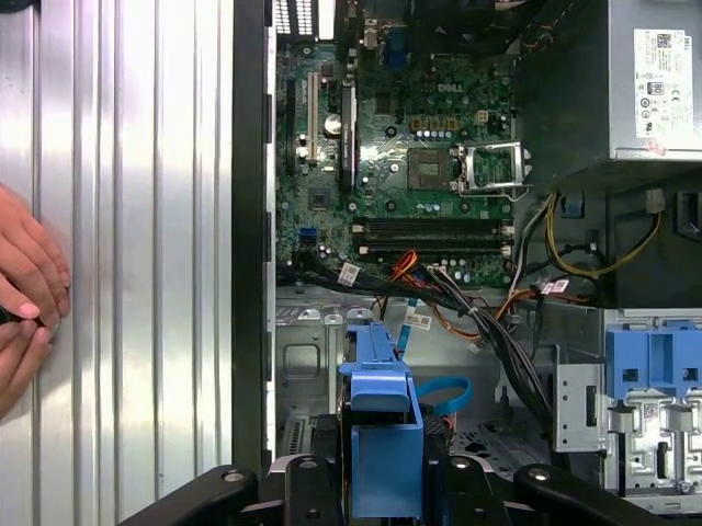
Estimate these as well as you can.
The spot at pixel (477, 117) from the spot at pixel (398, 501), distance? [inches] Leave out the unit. 15.7
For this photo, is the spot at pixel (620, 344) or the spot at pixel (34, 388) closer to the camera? spot at pixel (620, 344)
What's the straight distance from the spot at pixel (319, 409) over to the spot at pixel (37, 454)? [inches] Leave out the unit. 11.3
